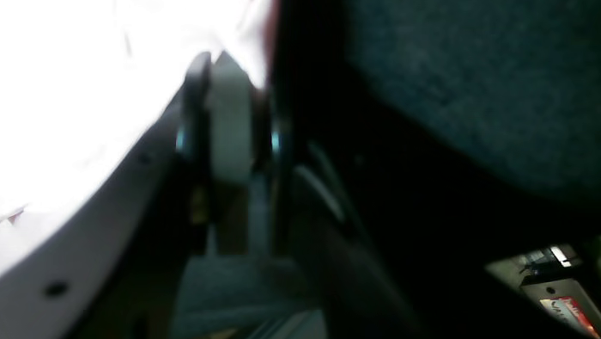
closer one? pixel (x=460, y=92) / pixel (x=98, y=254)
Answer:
Pixel (x=98, y=254).
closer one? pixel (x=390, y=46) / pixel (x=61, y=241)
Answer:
Pixel (x=61, y=241).
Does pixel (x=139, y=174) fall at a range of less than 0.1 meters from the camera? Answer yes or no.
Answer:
Yes.
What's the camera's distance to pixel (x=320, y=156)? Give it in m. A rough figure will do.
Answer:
0.08 meters.
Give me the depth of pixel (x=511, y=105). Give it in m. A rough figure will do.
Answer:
0.09 meters.
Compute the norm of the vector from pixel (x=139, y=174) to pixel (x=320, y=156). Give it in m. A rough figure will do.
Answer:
0.03 meters.
